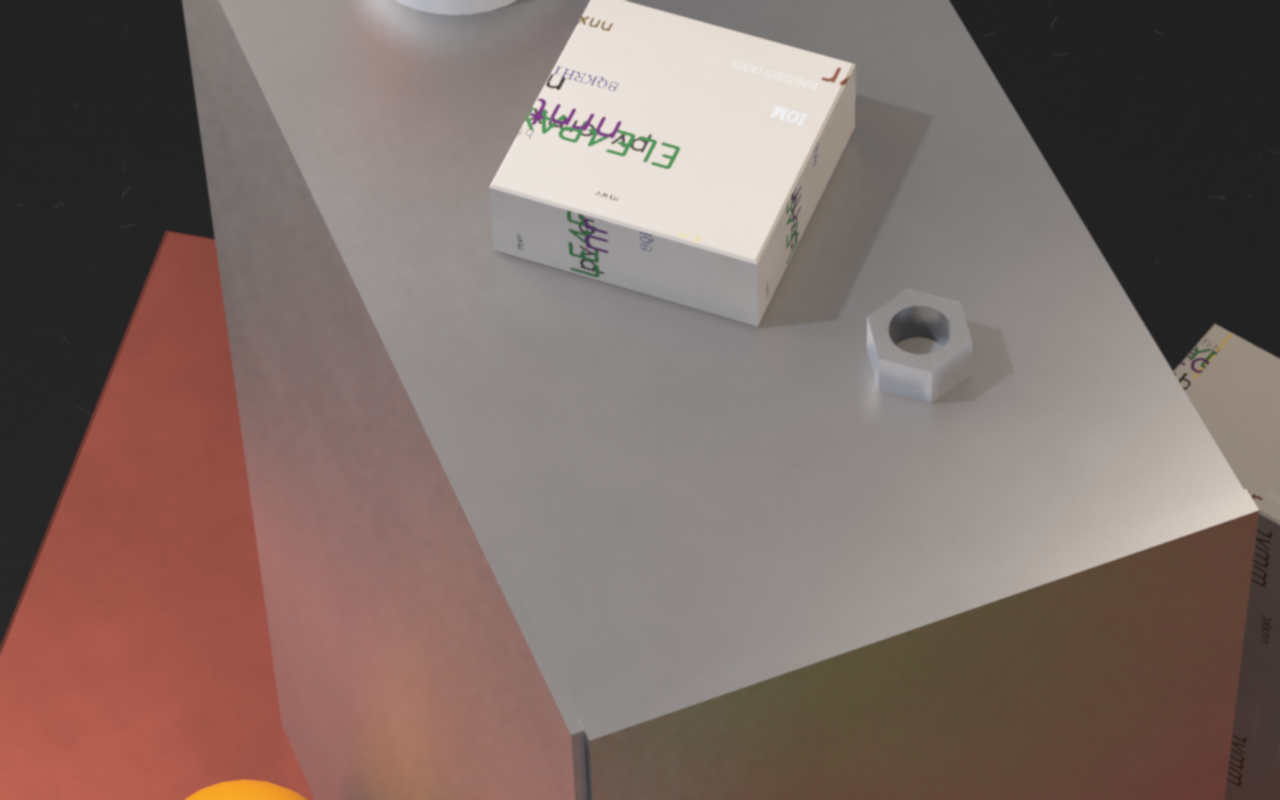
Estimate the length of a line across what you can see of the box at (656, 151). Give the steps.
True size: about 8.3 cm
Endpoints: (529, 114), (819, 199)
Size in pixels = sqrt((819 - 529)^2 + (199 - 114)^2) = 302 px
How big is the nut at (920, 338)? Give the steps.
True size: about 3.0 cm
Endpoints: (920, 292), (920, 399)
Size in pixels = 399 - 292 = 107 px
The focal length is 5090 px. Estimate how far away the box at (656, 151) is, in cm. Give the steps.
Depth = focal length * true size / size in pixels = 5090 * 8.3 / 302 = 139.9 cm
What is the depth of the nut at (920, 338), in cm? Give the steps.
Depth = focal length * true size / size in pixels = 5090 * 3.0 / 107 = 142.7 cm
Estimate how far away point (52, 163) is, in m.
2.95
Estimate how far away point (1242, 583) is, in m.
1.37
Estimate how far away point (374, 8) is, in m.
1.46
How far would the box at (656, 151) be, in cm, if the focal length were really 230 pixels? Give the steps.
Depth = focal length * true size / size in pixels = 230 * 8.3 / 302 = 6.3 cm
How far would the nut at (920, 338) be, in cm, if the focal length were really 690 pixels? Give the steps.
Depth = focal length * true size / size in pixels = 690 * 3.0 / 107 = 19.3 cm
